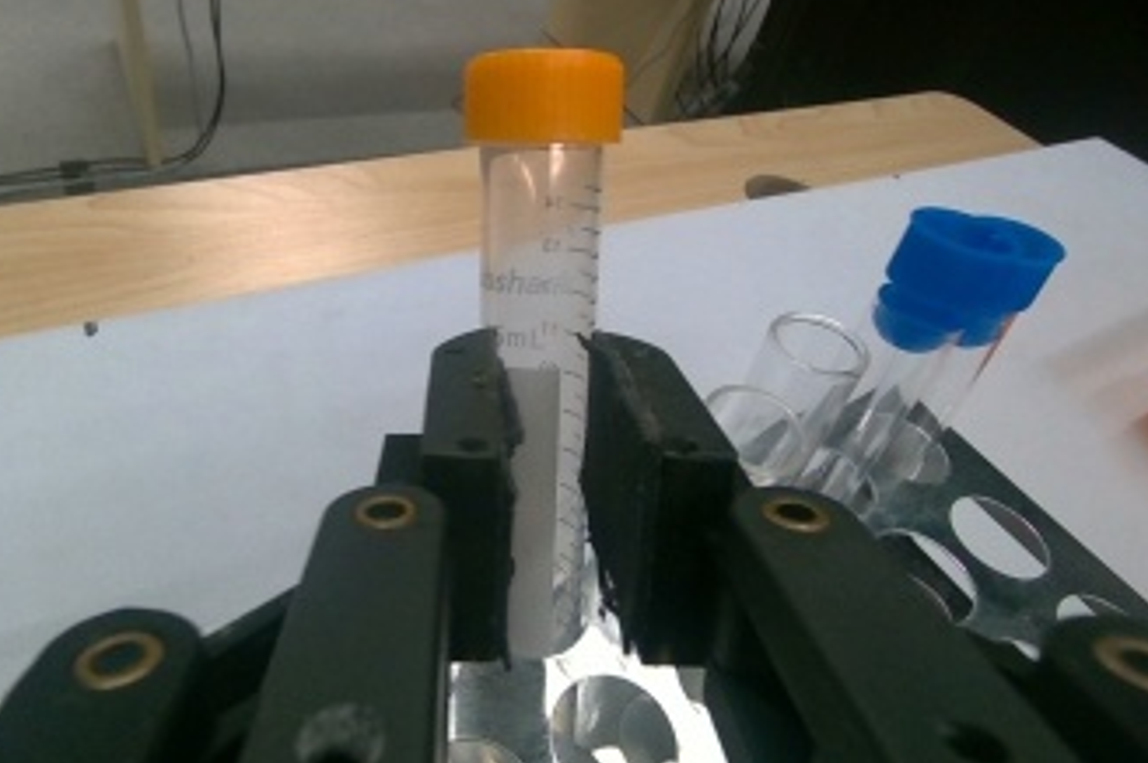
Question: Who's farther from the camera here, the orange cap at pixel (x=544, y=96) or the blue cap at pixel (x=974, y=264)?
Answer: The blue cap is further away.

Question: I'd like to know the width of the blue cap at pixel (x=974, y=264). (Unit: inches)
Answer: Just about 0.9 in.

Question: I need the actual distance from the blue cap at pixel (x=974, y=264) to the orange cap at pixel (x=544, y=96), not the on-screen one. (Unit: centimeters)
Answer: approx 7.8 cm

